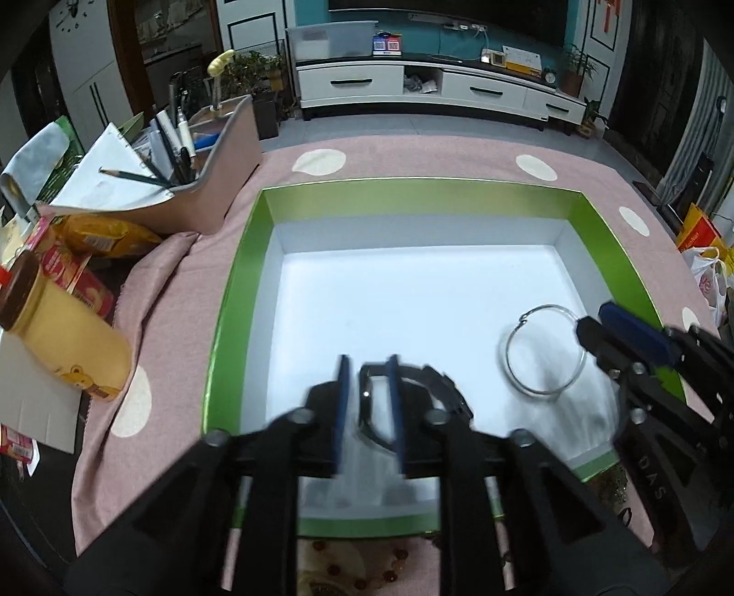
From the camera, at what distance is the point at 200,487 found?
1.81 inches

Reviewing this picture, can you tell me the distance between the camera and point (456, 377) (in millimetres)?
180

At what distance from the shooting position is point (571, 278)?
223mm

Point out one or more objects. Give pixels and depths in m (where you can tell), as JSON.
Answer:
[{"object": "bangle", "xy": [508, 355]}, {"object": "yellow jar", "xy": [60, 339]}, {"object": "pen holder", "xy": [202, 183], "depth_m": 0.227}, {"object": "red bead bracelet", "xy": [358, 568]}, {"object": "black wristband", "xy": [440, 383], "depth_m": 0.161}, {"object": "green box", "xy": [238, 294], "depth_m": 0.148}]

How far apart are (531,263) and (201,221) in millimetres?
336

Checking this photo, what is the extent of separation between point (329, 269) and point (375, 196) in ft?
0.238

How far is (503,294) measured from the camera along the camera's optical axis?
21.8cm

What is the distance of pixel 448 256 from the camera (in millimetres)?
240

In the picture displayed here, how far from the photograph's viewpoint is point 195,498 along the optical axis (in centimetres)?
4.2

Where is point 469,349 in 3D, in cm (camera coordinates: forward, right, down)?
(19.1, 7.4, 4.2)

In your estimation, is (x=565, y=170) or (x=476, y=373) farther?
(x=565, y=170)

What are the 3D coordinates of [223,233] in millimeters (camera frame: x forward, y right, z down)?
(270, -154, -62)

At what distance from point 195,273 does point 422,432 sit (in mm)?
252

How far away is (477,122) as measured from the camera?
1.500m

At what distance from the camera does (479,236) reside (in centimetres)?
23.7

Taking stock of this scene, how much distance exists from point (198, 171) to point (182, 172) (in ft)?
0.064

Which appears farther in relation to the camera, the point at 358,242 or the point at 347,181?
the point at 358,242

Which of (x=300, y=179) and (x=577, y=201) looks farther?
(x=300, y=179)
